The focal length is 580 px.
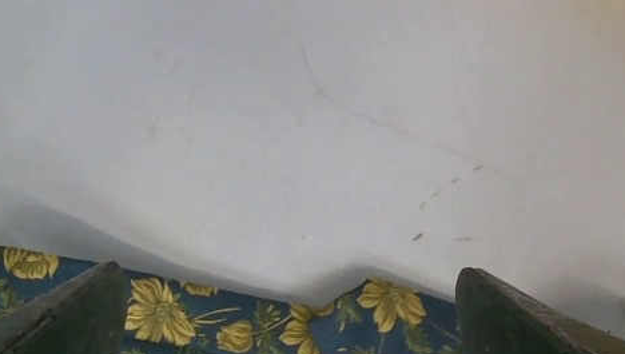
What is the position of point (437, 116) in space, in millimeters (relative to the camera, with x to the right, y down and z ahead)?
(81, -38, 378)

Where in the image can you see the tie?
[299,341]

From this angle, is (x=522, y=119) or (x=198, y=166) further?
(x=522, y=119)

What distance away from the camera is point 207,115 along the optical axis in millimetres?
347

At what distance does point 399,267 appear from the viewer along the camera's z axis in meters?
0.355

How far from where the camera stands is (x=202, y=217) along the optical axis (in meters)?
0.336

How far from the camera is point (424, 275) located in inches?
14.08

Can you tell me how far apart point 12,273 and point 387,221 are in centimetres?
21.2

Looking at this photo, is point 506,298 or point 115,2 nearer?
point 506,298

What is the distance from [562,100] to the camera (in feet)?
1.311

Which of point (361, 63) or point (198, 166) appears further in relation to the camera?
point (361, 63)

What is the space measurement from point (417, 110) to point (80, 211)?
0.708 feet

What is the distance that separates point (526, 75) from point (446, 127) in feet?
0.233

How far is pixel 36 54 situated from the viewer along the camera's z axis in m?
0.332

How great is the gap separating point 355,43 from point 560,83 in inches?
5.73

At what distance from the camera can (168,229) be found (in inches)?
13.01

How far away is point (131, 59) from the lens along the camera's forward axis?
0.343 metres

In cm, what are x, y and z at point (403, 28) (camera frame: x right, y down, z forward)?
(5.9, -9.6, 38.4)
